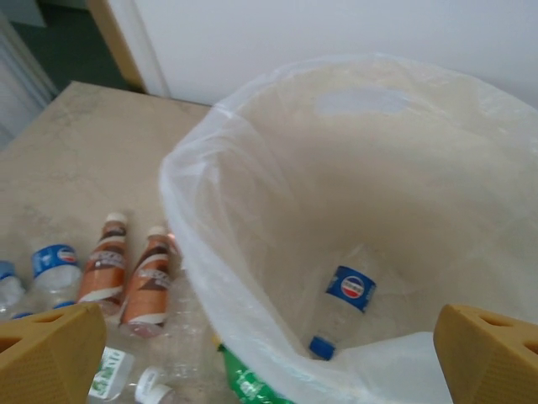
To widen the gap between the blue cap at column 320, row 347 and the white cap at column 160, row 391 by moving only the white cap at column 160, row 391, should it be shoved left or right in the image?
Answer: left
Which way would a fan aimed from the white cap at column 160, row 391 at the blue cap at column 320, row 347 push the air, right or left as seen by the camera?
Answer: right
